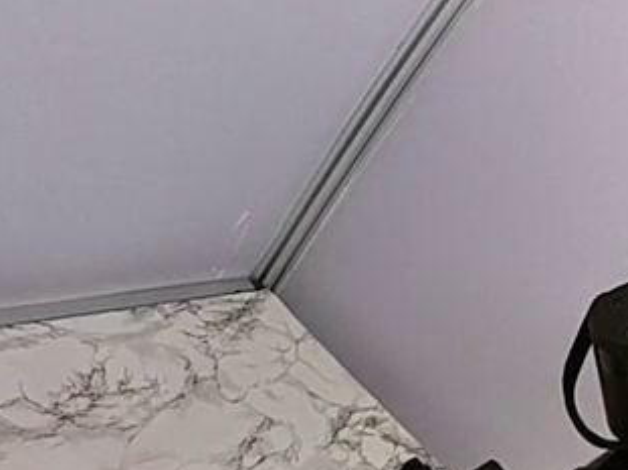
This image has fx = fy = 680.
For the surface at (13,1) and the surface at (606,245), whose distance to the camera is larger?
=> the surface at (606,245)
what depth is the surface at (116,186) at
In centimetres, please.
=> about 63.3 cm
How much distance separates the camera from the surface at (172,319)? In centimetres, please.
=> about 72.7 cm
